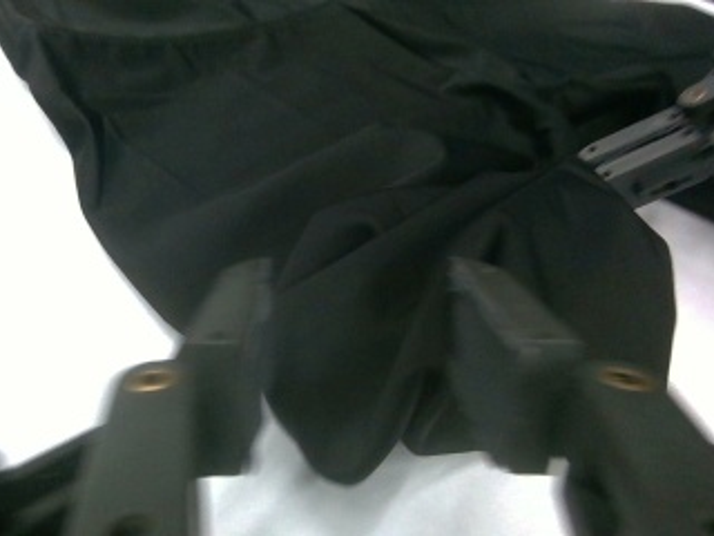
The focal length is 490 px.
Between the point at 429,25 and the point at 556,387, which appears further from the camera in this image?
the point at 429,25

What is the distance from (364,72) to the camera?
0.821 feet

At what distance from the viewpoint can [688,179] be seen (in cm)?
19.2

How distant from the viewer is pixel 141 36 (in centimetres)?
22.1

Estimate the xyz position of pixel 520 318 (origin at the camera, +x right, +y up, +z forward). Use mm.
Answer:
(27, -8, 83)

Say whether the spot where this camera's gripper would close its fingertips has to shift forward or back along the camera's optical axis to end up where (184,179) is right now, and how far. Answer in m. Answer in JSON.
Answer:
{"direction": "forward", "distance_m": 0.069}

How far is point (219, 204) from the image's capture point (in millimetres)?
173

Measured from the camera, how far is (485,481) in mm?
133

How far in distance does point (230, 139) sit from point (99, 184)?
2.24 inches

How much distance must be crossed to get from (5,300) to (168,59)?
5.37 inches

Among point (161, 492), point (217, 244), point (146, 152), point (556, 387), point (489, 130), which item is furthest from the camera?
point (489, 130)

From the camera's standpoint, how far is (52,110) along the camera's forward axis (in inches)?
7.54

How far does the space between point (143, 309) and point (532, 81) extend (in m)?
0.215

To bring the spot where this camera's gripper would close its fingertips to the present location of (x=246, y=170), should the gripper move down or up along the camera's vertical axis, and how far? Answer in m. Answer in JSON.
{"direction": "up", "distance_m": 0.047}

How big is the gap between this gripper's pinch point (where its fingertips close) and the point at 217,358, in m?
0.047

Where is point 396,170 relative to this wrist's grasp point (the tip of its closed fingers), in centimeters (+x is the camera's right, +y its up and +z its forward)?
(1.7, 4.8, 9.1)

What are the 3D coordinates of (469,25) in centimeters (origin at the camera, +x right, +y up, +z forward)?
(6.5, 14.1, 28.7)

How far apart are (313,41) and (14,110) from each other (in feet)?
0.484

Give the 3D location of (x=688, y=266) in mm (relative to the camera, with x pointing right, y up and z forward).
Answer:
(135, 0, 211)

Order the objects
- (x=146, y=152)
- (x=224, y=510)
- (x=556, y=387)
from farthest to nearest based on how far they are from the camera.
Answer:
(x=146, y=152) → (x=224, y=510) → (x=556, y=387)

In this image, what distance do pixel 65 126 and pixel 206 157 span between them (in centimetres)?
5.9

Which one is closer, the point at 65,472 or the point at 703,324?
the point at 65,472

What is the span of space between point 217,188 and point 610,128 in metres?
0.178

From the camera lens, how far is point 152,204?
173 mm

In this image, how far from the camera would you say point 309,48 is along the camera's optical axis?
253 millimetres

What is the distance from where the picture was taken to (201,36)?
0.234 meters

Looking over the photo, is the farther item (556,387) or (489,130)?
(489,130)
